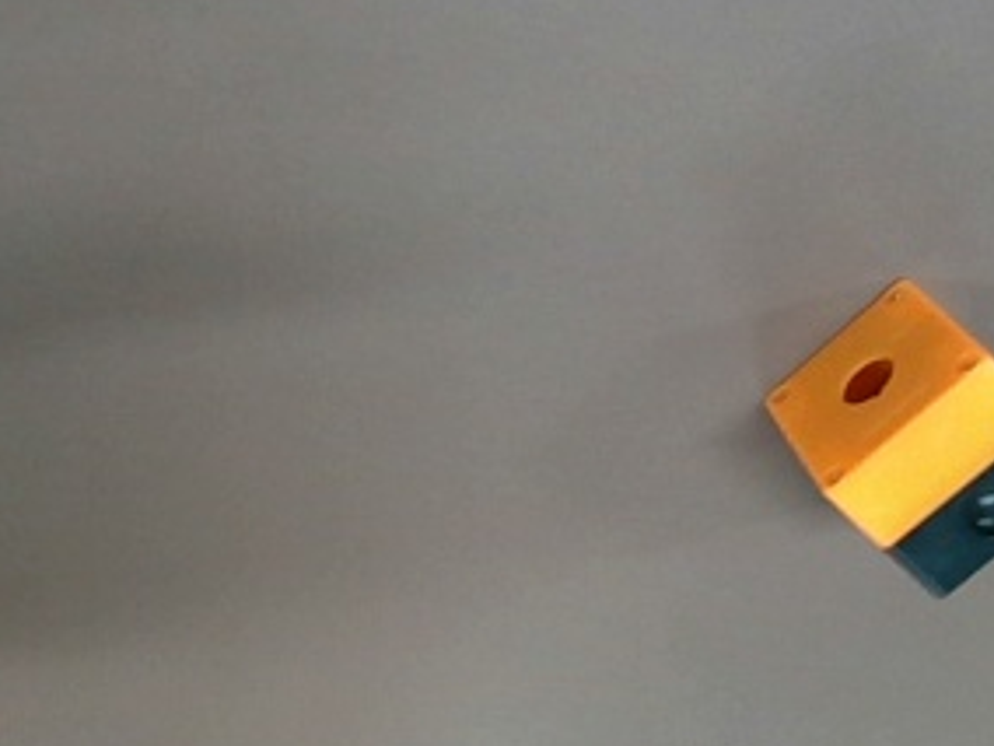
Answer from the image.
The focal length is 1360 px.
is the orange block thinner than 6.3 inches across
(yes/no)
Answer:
Yes.
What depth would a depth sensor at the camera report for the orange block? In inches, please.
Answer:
18.0 inches.
